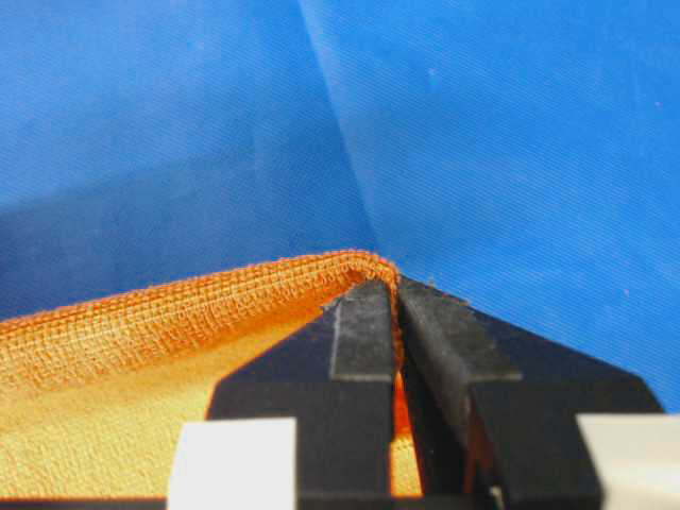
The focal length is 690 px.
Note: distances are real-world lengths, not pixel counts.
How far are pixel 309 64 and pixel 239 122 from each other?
3.5cm

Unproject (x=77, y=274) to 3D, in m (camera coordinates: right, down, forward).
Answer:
(-0.083, 0.003, 0.222)

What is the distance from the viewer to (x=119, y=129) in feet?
0.763

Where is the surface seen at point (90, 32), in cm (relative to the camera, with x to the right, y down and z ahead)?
(-8.4, -8.0, 23.6)

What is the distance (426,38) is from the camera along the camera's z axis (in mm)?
261

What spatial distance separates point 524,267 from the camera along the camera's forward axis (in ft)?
0.829

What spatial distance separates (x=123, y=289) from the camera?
224 millimetres

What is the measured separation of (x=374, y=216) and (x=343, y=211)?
1.1 cm

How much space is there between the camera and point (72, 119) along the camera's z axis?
0.755 ft

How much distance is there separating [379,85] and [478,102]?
0.127ft

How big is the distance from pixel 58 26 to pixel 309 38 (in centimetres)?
8.6

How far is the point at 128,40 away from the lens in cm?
23.8

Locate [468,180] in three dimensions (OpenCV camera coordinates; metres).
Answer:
(0.049, -0.031, 0.254)

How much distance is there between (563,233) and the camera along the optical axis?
25.8 cm

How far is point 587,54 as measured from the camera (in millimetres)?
274

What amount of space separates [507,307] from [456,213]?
39 mm

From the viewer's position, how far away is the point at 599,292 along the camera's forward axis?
25.7cm

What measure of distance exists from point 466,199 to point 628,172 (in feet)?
0.225
